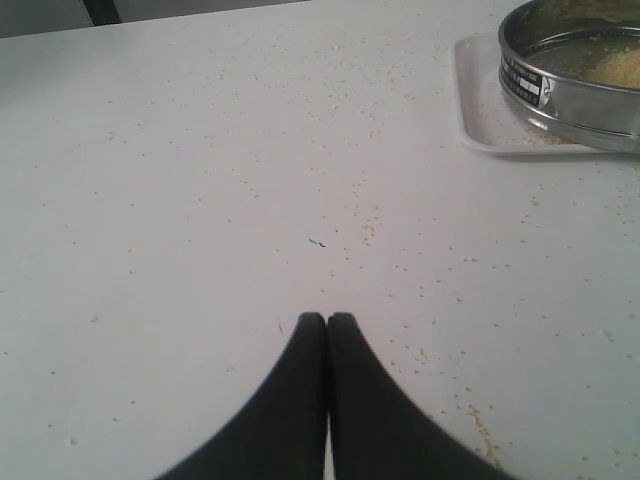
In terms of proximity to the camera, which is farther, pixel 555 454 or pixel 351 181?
pixel 351 181

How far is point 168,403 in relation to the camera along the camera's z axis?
0.26m

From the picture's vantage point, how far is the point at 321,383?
0.09m

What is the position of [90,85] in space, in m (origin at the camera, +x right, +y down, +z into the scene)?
(-0.260, -0.151, 0.568)

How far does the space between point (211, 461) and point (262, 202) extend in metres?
0.31

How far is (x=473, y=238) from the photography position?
12.47 inches

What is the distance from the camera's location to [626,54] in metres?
0.43

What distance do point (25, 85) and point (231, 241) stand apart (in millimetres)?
424

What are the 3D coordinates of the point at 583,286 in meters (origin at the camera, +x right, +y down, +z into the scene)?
(0.150, 0.039, 0.281)

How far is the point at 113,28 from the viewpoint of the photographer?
0.70 meters

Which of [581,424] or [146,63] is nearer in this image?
[581,424]

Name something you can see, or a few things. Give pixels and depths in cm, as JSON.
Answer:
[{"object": "sieve", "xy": [570, 100], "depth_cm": 34.3}]

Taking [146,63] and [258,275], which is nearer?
[258,275]

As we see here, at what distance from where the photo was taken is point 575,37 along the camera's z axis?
1.516ft

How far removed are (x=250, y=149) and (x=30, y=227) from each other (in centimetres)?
18.0

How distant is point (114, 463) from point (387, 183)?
244mm

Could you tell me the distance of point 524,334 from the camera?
10.33 inches

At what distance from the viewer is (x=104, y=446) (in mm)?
244
